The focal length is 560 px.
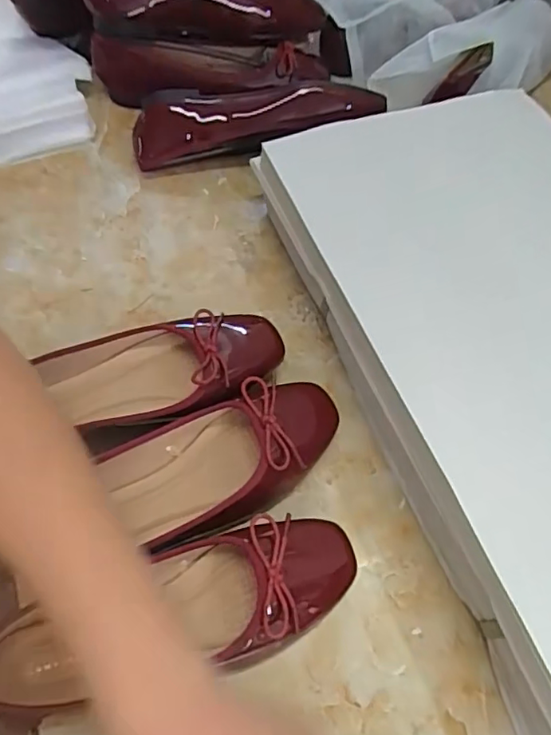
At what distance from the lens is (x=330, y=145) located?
514 millimetres

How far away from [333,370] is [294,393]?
2.28 inches

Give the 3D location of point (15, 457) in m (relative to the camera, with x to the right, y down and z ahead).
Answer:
(-0.119, 0.042, 0.248)

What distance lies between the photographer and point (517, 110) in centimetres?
50.4

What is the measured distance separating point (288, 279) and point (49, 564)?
34.1 cm

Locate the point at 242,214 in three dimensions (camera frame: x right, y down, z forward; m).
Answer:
(-0.034, -0.149, 0.557)

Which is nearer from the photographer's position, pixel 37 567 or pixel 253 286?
pixel 37 567

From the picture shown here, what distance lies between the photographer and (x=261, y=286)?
0.505 m

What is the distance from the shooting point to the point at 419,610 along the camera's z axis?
15.06 inches

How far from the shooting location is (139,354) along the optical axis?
442 millimetres

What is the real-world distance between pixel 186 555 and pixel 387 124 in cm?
40.4

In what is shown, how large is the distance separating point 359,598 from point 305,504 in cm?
7.3

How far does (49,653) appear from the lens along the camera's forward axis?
0.333 m

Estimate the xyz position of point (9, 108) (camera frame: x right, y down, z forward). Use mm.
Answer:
(-256, -247, 535)

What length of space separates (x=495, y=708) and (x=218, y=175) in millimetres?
504

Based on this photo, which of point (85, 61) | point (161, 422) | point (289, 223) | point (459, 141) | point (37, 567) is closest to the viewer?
point (37, 567)

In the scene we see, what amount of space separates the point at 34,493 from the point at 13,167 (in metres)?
0.421

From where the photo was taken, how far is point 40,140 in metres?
0.540

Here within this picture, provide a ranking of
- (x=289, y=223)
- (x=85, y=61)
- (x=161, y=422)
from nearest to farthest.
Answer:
(x=161, y=422), (x=289, y=223), (x=85, y=61)

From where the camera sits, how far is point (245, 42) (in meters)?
0.612

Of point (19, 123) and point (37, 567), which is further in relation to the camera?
point (19, 123)

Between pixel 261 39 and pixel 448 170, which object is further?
pixel 261 39

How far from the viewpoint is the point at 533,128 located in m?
0.504
